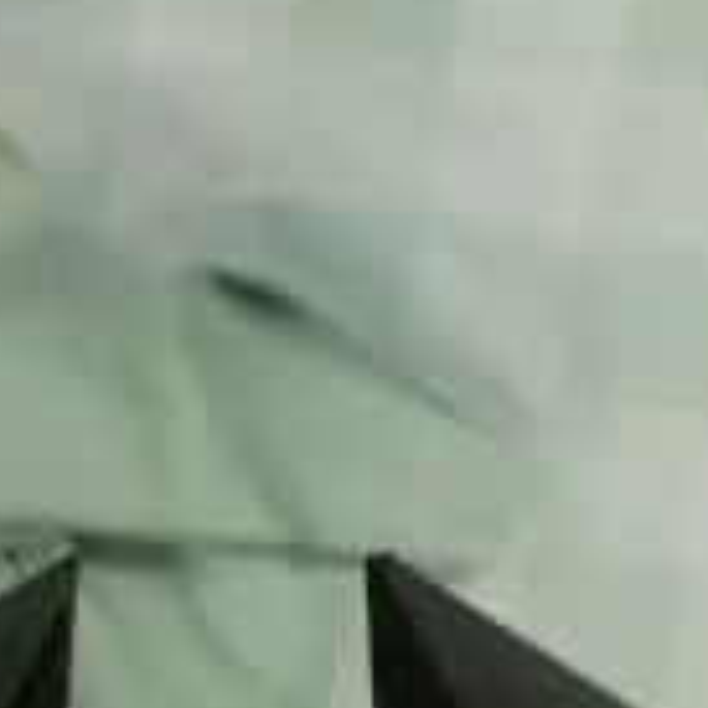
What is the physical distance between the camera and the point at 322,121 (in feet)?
1.007

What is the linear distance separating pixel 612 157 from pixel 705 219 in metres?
0.028

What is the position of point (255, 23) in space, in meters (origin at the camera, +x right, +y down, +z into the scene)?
(-0.025, -0.086, 0.306)

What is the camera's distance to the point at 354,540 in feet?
1.019

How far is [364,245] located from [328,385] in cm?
3.7

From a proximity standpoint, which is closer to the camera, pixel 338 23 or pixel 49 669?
pixel 49 669

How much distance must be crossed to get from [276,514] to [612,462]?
8.7 centimetres

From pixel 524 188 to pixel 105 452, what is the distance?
128 millimetres

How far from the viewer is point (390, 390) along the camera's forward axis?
310 millimetres

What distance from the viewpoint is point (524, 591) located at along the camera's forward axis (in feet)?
1.029

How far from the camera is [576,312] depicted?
31.0cm

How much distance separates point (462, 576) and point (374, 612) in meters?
0.127

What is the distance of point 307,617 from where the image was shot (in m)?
0.314

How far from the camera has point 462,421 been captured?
31.0 centimetres

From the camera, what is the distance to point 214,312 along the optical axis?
31.0 cm

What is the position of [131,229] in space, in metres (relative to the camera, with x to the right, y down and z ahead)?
(-0.058, -0.033, 0.308)

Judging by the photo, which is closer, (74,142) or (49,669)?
(49,669)

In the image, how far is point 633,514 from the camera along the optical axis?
0.312m

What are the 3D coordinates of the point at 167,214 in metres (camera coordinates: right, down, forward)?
(-0.049, -0.037, 0.307)

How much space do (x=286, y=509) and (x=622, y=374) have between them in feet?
0.303
